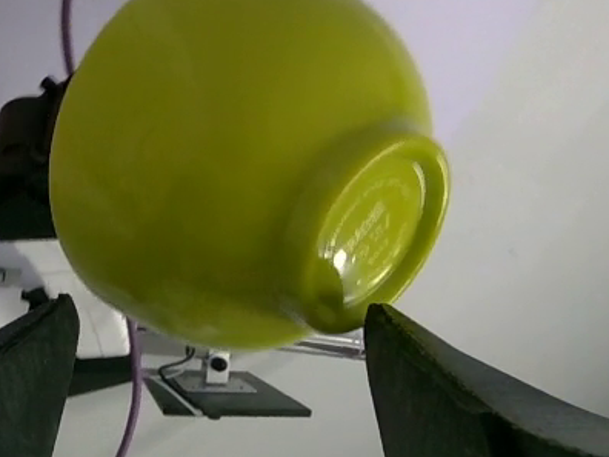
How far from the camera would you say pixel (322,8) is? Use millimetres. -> 128 mm
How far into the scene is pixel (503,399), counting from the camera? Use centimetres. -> 8.8 cm
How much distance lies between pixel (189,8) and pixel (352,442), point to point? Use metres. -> 1.366 m
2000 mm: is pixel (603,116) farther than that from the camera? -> no
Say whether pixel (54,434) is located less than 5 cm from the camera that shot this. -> no
